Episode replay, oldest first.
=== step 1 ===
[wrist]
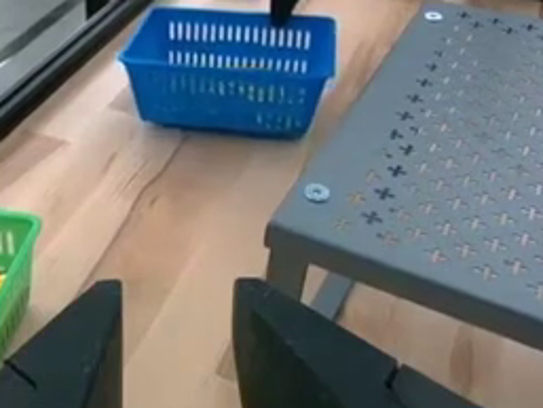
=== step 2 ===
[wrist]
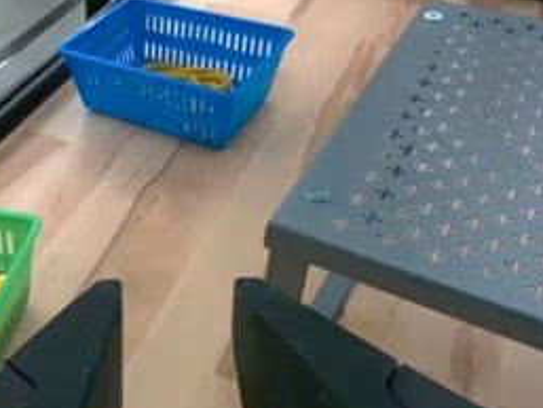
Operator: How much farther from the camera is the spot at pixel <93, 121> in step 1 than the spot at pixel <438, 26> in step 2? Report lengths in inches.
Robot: 6 inches
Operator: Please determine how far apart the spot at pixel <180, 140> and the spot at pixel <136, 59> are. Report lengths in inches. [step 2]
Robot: 5 inches
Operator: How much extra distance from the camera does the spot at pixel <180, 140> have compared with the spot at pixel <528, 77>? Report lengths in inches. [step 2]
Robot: 7 inches
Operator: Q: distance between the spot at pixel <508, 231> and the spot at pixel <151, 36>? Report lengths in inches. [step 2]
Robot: 16 inches
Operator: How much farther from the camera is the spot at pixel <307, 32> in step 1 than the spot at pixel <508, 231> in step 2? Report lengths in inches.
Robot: 12 inches
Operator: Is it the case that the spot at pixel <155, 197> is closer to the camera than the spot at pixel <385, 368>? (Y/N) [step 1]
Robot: N
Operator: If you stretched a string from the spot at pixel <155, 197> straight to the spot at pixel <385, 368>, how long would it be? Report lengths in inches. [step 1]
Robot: 16 inches
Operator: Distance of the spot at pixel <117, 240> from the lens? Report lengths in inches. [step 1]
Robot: 17 inches
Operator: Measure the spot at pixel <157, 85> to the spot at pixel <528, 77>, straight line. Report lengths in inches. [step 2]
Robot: 10 inches
